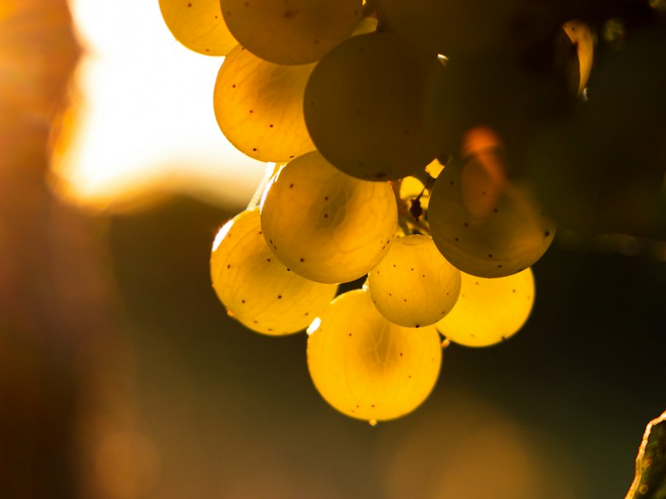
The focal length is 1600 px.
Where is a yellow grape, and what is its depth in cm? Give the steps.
Pixel: (327, 220)
Edge pixels: (264, 195), (388, 245)
Apparent size = sqrt((388 - 264)^2 + (245 - 195)^2) = 134 px
Real size: about 1.5 cm
Depth = focal length * real size / apparent size = 1600 * 1.5 / 134 = 17.9 cm
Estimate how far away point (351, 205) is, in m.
0.177
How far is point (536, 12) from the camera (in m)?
0.137
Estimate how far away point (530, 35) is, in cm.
13.9
